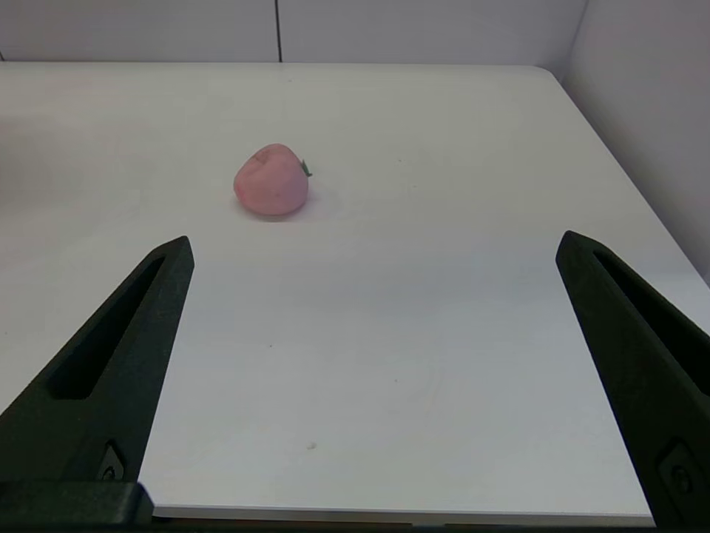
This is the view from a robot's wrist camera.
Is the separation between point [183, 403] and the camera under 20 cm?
no
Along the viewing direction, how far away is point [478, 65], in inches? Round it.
27 in
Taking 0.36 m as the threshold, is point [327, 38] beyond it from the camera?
yes
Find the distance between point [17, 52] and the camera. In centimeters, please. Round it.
67 cm
